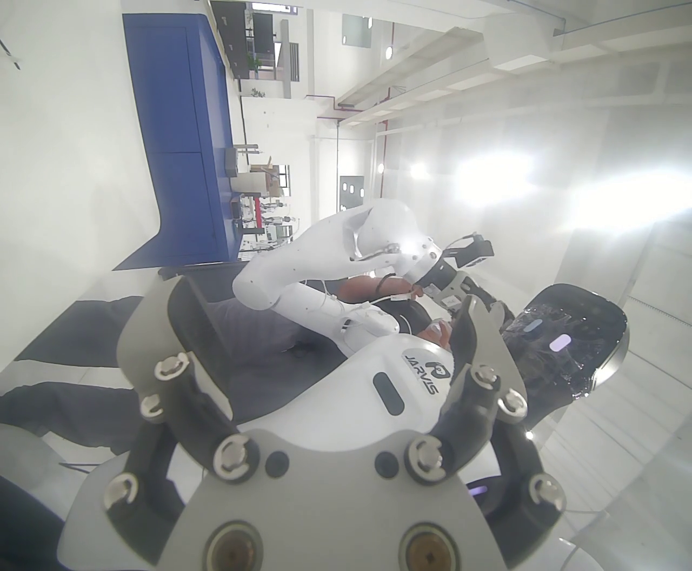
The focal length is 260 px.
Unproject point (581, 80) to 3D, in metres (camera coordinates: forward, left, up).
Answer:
(3.490, -3.743, 3.122)

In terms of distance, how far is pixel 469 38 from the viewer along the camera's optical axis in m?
4.358

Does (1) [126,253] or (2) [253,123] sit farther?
(2) [253,123]

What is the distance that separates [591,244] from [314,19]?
742.1 cm

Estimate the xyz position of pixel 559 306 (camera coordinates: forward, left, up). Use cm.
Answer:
(44.2, -39.7, -3.8)

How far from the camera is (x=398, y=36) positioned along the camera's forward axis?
5.558 meters

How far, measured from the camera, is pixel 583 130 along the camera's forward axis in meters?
3.551

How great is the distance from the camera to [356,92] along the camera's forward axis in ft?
22.528

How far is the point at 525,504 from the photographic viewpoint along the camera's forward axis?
0.058 metres

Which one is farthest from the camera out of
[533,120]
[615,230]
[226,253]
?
[533,120]

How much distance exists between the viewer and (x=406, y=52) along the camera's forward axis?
531.5 centimetres

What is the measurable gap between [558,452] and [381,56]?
9.001 meters

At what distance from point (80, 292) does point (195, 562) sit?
443mm

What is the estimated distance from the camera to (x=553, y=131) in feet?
12.796

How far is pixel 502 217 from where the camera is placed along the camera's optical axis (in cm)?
486.5

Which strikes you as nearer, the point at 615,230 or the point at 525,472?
the point at 525,472

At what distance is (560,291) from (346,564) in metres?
0.586

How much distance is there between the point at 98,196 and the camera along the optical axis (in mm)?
393

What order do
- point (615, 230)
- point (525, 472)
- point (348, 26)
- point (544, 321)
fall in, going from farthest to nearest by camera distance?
point (348, 26) → point (615, 230) → point (544, 321) → point (525, 472)

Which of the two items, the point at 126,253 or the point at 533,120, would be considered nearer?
the point at 126,253

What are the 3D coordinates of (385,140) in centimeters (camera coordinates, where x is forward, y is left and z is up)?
(747.8, -144.5, 424.7)

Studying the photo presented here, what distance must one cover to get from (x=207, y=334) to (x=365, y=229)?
347mm

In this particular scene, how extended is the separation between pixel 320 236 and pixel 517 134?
5.722 m
